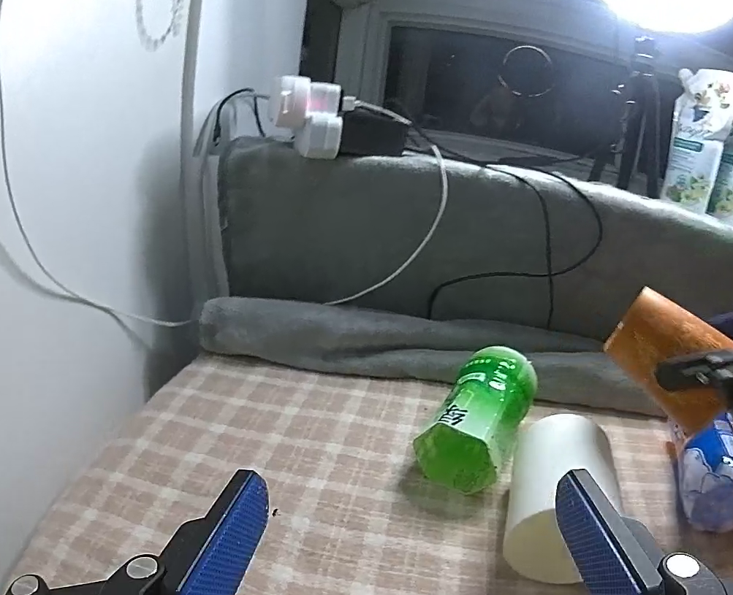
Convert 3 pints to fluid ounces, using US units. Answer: Three US pints are 48 US fluid ounces.
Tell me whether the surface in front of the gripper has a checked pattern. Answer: Yes, it's checked.
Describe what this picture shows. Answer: A gripper reaches over a checked fabric surface holding a green bottle and a white cylinder, with a grey padded backing, cables and a dark window behind, and an orange-brown object held by a black gripper at the right.
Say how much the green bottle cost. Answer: The photo doesn't show what the bottle cost, so I can't tell.
From the point at pixel (537, 490), how far is the point at pixel (713, 476), in centimeters? No need to be exact. Spell it out. Answer: fifteen centimetres
How far back from the point at pixel (537, 490) is the green bottle at pixel (480, 418) along the optical axis, in centimeters? No need to be exact. Spell it out. Answer: seven centimetres
